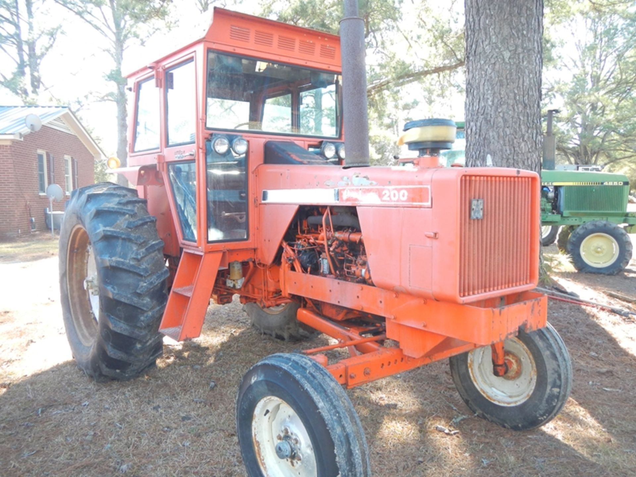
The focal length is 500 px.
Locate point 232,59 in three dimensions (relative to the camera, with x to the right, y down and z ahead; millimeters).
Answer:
(-606, -1273, 3564)

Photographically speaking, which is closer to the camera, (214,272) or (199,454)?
(199,454)

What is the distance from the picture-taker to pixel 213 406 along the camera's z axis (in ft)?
11.6

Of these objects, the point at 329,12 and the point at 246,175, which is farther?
the point at 329,12

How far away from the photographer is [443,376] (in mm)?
4008

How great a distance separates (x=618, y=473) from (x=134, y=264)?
319 cm

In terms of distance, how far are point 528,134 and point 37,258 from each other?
987 centimetres

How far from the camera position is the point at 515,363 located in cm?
320

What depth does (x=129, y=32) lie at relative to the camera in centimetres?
1967

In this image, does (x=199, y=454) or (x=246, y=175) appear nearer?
(x=199, y=454)

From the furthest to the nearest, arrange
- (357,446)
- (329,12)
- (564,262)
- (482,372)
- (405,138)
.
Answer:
(329,12)
(564,262)
(482,372)
(405,138)
(357,446)

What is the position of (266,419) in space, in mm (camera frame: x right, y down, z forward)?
(-266, 940, 2611)

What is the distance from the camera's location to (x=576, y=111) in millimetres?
25094

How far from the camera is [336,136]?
4141mm

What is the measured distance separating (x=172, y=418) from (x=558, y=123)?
26534 mm

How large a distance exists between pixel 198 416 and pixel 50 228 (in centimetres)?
1534

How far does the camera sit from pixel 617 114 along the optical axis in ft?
79.3

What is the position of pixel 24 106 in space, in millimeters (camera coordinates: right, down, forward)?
(-10333, -4662, 17688)

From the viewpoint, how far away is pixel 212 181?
348 centimetres

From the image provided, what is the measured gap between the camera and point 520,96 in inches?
193

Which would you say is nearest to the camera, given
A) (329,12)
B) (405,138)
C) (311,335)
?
(405,138)

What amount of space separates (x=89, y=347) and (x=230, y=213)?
1.68 meters

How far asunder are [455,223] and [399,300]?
1.92 feet
